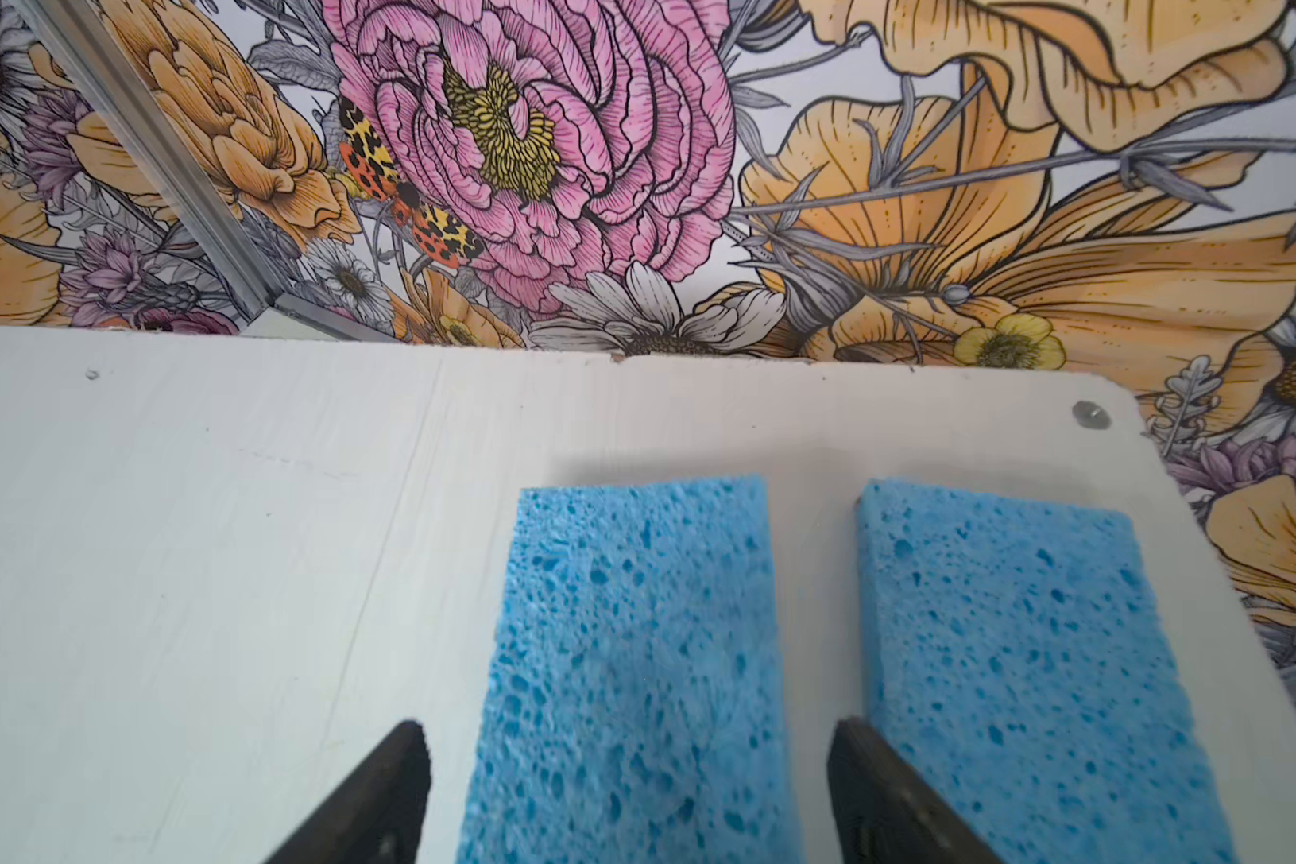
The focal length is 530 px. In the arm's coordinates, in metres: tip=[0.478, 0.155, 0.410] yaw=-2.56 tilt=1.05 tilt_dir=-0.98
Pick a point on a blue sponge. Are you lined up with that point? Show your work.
Blue sponge: pixel (631, 757)
Going straight down, the gripper lands at: (628, 768)
Error right in the picture ~ 0.001 m
Error up in the picture ~ 0.002 m
Picture right, in the arm's axes = (cos(yaw), sin(yaw)) = (cos(-2.56), sin(-2.56)) = (-0.836, -0.549)
Picture up, in the arm's axes = (-sin(yaw), cos(yaw)) = (0.549, -0.836)
Move = error right * picture right + error up * picture up = 0.001 * (-0.836, -0.549) + 0.002 * (0.549, -0.836) = (0.000, -0.002) m
New position = tip + move = (0.478, 0.155) + (0.000, -0.002) = (0.478, 0.153) m
Distance to move = sqrt(0.000**2 + (-0.002)**2) = 0.002 m
Lined up (within 0.02 m)? 0.002 < 0.02, so yes
